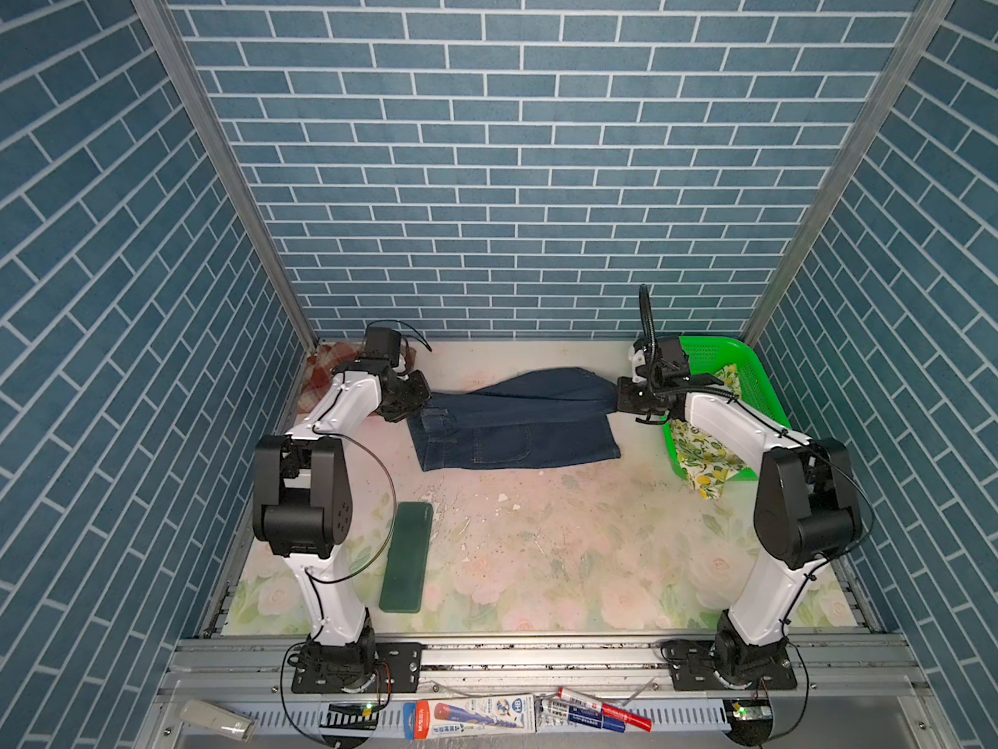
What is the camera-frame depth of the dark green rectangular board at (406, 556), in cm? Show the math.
Edges: (383, 553), (429, 560)
Real span ≈ 8.7 cm
Apparent span = sqrt((429 - 383)^2 + (560 - 553)^2) = 47 px
Focal length ≈ 460 px
Distance from the camera = focal length * real span / apparent span = 460 * 8.7 / 47 = 85.1 cm
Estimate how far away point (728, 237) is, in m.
1.041
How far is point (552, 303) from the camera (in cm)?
118.5
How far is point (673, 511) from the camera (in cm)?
93.4
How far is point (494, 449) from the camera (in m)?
1.015
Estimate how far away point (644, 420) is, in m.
0.853
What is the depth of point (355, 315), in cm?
121.8
